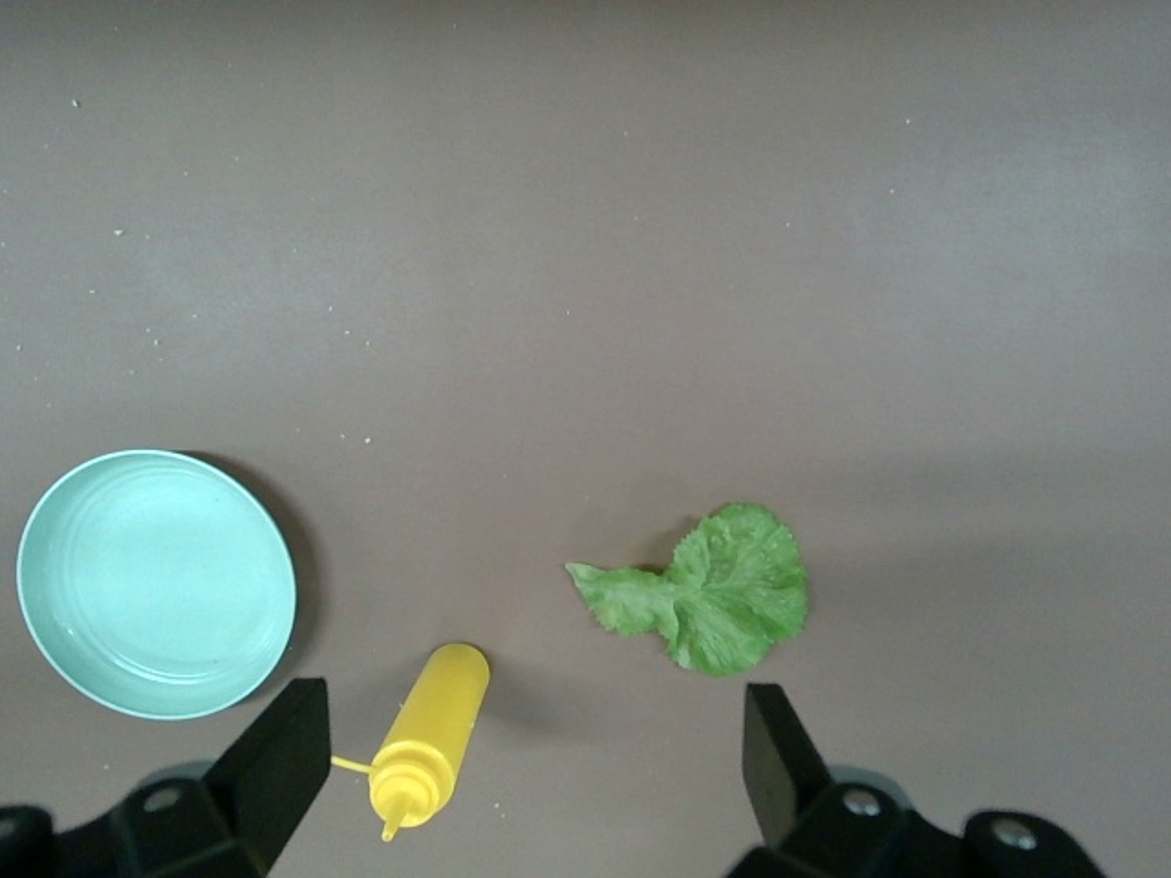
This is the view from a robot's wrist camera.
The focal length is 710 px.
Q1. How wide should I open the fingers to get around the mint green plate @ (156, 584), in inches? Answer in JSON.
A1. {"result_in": 7.8}

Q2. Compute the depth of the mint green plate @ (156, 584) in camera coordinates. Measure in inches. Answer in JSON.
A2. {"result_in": 20.4}

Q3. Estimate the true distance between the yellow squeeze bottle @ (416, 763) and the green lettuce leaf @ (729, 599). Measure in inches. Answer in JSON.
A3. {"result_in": 9.4}

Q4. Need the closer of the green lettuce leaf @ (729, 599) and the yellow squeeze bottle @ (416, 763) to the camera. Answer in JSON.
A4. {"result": "yellow squeeze bottle"}

